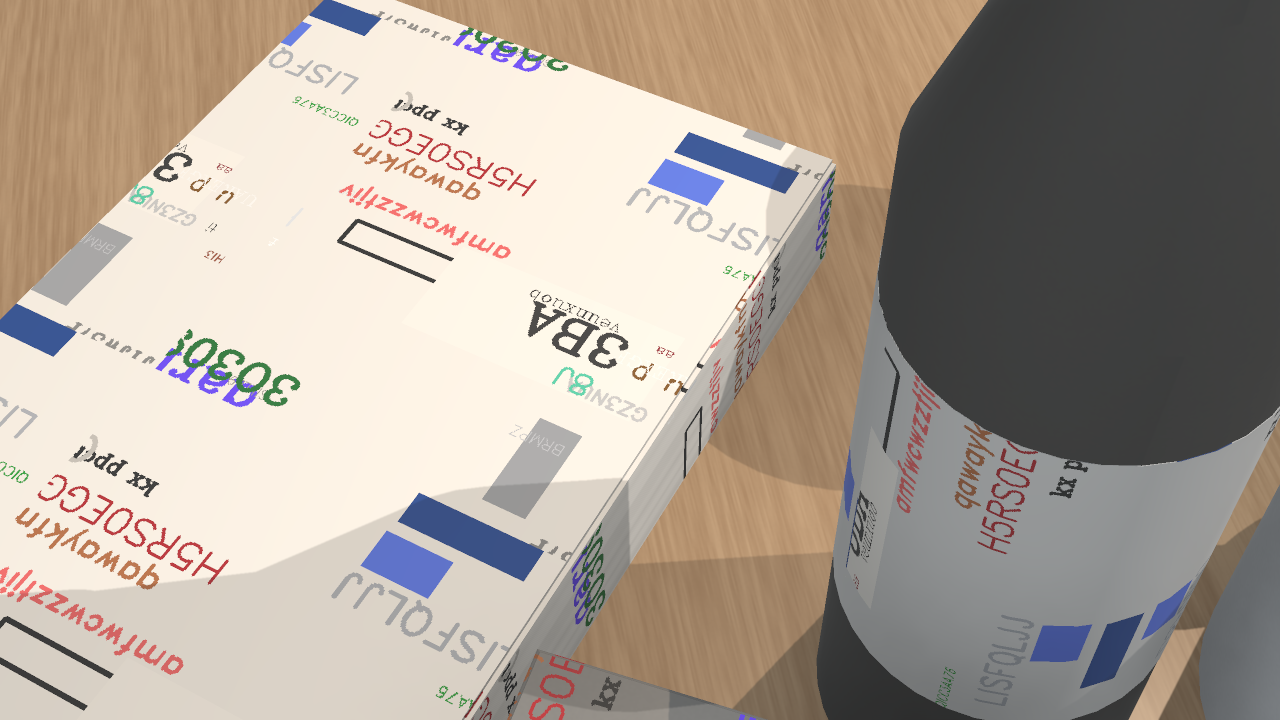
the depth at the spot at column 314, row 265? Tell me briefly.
Somewhere near 350 mm.
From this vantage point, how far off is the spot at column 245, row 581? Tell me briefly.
The spot at column 245, row 581 sits about 302 mm away.
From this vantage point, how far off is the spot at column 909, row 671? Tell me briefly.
Maybe 275 mm.
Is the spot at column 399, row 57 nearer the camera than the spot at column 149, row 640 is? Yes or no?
no
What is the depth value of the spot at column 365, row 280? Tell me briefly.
Around 348 mm.
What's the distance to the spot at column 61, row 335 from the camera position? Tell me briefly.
339 mm from the camera.
